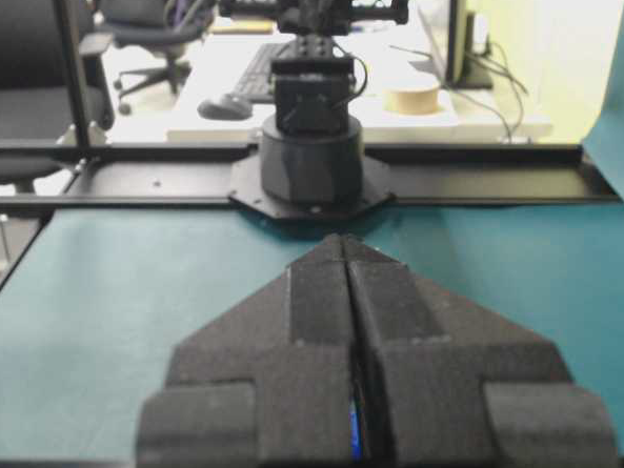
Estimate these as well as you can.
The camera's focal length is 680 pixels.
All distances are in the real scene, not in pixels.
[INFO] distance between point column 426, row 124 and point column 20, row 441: 72.5cm
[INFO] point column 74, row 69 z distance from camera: 80.2cm
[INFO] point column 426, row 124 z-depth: 100.5cm
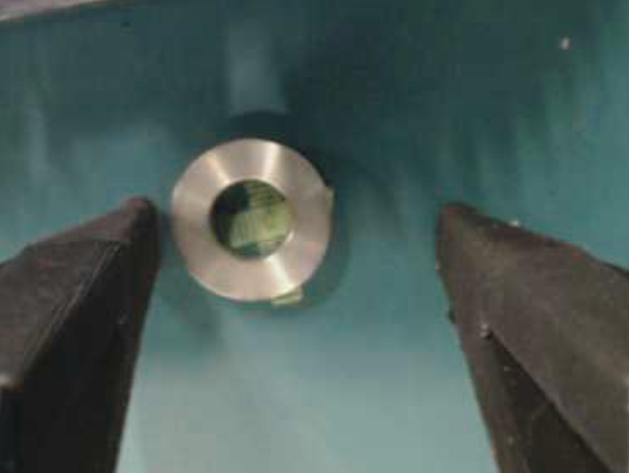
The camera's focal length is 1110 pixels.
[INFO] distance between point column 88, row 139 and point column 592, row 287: 7.8cm
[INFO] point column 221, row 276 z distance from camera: 16.0cm
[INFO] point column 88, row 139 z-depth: 16.0cm
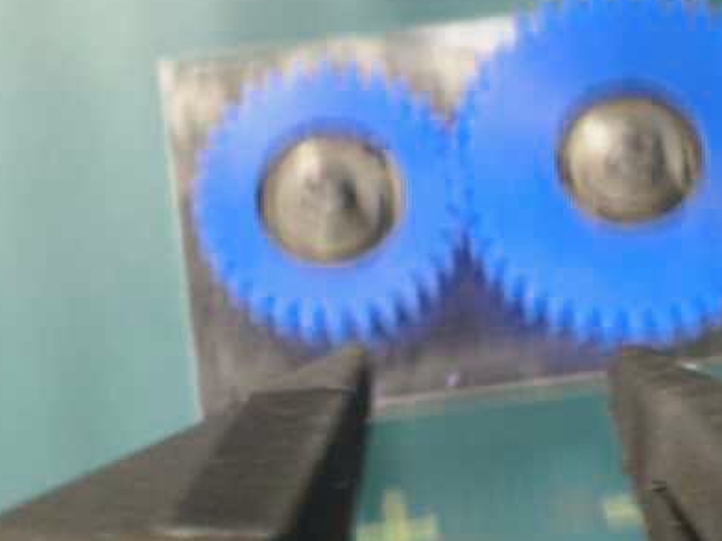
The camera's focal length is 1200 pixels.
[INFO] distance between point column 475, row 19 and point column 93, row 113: 11.2cm
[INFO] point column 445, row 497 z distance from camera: 33.0cm
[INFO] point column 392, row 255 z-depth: 28.2cm
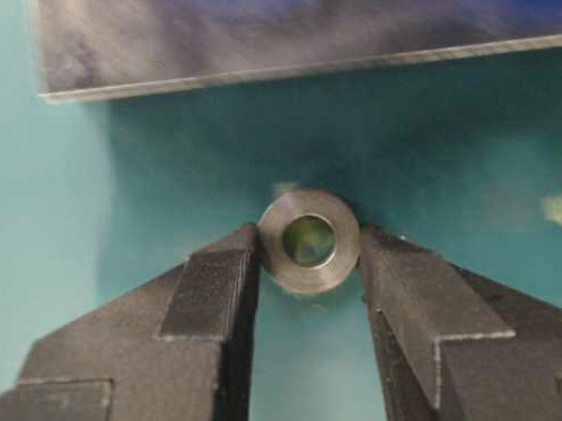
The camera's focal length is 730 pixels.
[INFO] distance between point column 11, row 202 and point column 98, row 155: 2.3cm
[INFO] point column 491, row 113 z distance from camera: 16.2cm
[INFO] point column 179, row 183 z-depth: 16.6cm
